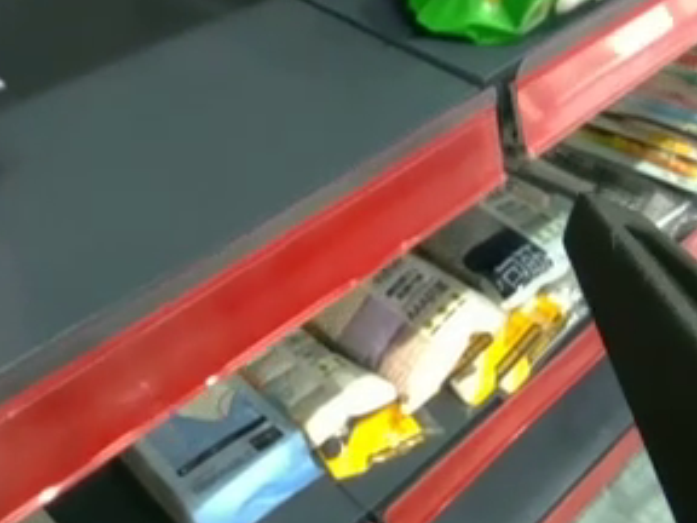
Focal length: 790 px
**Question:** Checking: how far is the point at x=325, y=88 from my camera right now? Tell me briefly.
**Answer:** About 15.5 inches from the camera.

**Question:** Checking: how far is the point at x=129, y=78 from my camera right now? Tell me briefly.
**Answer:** About 15.4 inches from the camera.

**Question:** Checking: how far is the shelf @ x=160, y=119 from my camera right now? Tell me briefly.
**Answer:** About 14.4 inches from the camera.

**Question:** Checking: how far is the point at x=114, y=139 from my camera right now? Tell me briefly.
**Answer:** About 13.8 inches from the camera.

